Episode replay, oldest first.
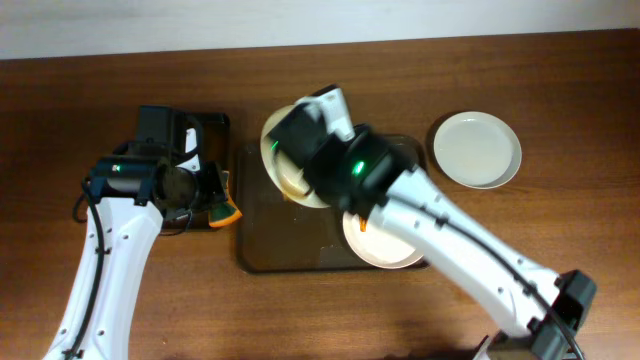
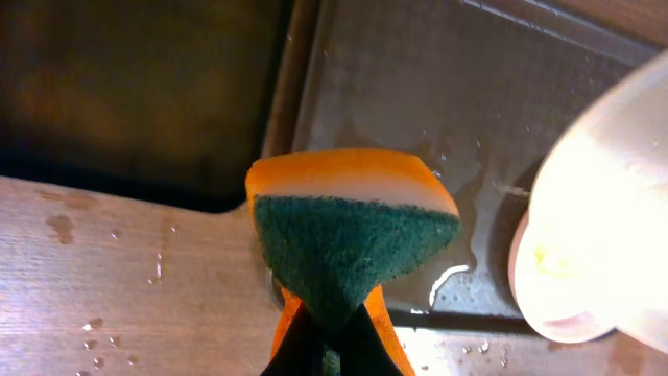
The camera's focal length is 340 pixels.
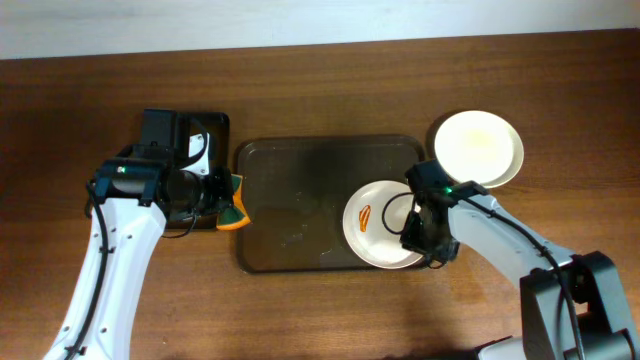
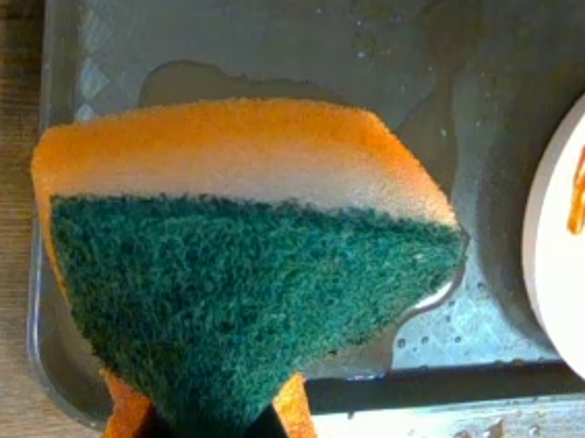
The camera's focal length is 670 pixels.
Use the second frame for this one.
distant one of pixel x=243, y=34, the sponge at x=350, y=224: pixel x=243, y=34
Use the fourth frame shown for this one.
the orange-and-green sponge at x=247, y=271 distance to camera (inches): 2.6
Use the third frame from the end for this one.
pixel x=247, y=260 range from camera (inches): 10.9
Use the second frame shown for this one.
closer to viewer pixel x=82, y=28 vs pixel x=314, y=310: pixel x=314, y=310
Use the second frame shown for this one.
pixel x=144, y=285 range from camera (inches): 10.3
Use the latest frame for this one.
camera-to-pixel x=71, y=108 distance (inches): 9.6
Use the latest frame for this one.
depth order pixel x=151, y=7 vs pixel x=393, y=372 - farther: pixel x=393, y=372
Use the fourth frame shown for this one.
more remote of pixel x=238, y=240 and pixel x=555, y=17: pixel x=555, y=17
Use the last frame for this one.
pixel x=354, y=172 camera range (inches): 2.8
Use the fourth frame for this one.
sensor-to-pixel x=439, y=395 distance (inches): 13.9
